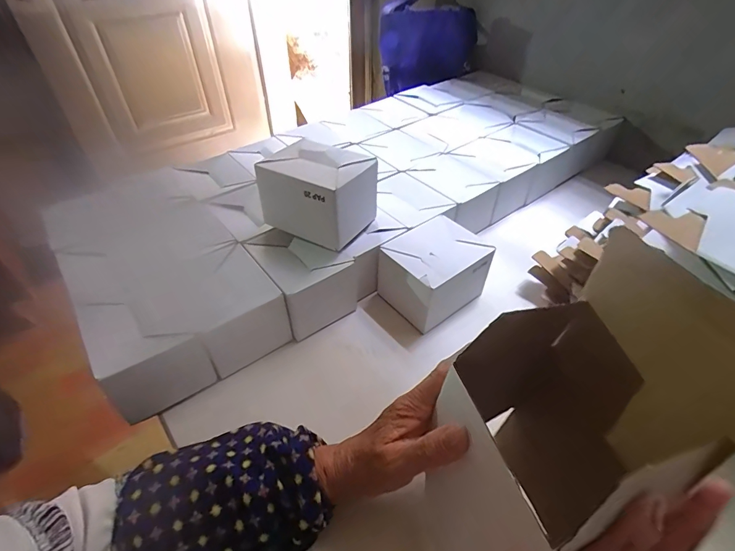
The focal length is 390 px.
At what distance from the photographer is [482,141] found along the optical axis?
701 mm

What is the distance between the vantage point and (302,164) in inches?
18.00

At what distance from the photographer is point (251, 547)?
28.8 cm

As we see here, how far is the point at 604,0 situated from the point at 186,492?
97.7 centimetres

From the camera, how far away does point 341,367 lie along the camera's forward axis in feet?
1.534

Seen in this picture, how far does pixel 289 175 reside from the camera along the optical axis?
0.432m

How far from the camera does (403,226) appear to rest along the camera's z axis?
516 millimetres

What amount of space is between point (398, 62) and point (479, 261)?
652 millimetres

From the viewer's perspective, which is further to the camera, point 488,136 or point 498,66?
point 498,66

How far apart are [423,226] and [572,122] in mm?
452

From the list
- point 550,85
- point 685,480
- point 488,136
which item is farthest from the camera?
point 550,85

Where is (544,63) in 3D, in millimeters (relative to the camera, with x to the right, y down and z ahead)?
(385, -461, 852)

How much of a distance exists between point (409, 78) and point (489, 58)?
9.65 inches

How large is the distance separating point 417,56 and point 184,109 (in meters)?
1.506

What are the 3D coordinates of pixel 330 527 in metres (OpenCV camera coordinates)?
(-0.030, 0.204, 0.317)

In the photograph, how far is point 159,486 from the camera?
299mm

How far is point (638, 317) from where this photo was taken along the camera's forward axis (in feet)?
0.747

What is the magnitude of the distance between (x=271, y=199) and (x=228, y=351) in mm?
189

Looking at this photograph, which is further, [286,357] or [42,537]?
[286,357]

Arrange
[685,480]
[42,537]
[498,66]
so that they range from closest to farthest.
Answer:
[685,480], [42,537], [498,66]

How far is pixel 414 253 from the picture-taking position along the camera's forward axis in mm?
481

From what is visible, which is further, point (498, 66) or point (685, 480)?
point (498, 66)

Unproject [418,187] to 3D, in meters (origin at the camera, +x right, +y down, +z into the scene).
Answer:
(0.078, -0.135, 0.603)
